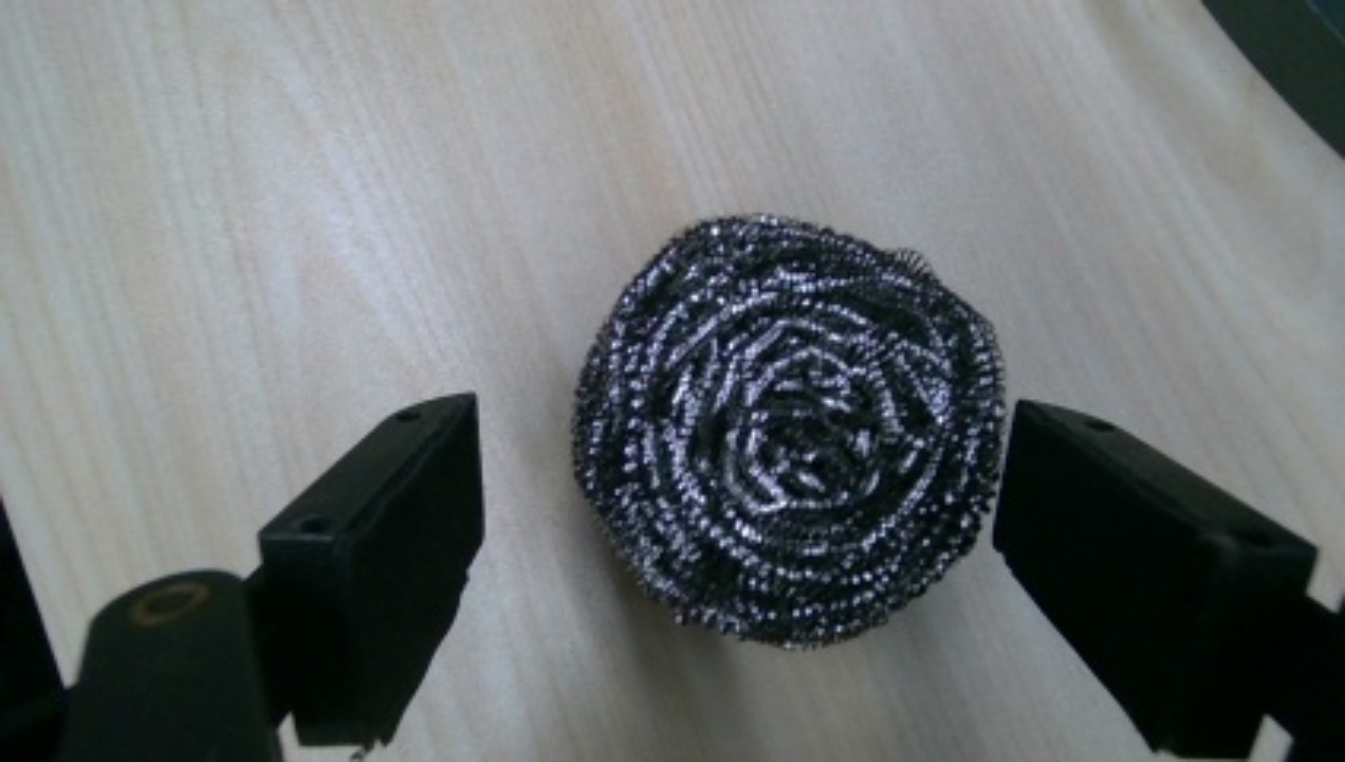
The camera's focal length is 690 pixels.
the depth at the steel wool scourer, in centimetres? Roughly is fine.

roughly 9 centimeters

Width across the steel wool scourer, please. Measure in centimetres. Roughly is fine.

roughly 6 centimeters

